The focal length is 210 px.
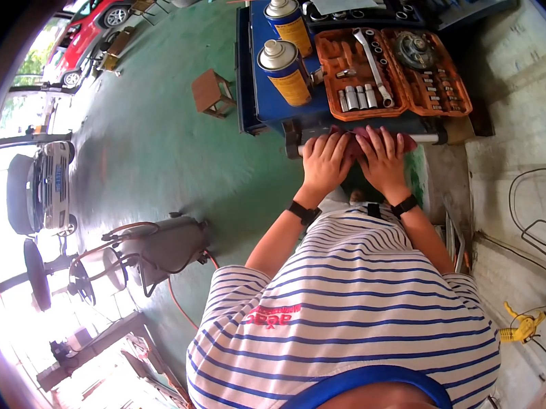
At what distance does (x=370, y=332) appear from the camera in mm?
145

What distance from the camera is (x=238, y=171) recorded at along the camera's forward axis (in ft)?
4.830

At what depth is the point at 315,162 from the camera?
0.407 m

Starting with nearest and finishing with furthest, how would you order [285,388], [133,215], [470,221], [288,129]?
1. [285,388]
2. [288,129]
3. [470,221]
4. [133,215]

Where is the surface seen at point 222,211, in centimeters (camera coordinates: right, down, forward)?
(-39.7, 5.4, 161.2)

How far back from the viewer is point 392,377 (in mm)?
96

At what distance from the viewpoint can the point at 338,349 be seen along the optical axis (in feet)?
0.456

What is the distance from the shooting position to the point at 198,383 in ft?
0.449

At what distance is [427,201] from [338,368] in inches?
27.23

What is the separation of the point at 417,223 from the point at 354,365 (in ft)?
1.057

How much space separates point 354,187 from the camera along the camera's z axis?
118.9 centimetres

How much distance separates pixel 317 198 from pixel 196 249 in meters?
1.245

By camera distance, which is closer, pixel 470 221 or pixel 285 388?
pixel 285 388

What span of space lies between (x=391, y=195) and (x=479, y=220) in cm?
47.5

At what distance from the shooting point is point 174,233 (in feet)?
4.041

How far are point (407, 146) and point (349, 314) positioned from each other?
1.157 ft

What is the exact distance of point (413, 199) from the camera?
37.3cm

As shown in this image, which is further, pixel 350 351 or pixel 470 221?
pixel 470 221

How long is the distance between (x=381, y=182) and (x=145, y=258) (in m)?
1.095

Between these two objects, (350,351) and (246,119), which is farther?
(246,119)

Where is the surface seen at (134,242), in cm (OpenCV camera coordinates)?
(-73.4, 18.2, 90.9)

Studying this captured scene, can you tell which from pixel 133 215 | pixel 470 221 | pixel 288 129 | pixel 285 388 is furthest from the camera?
pixel 133 215

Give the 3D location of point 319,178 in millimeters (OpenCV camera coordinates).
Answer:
(92, -52, 408)
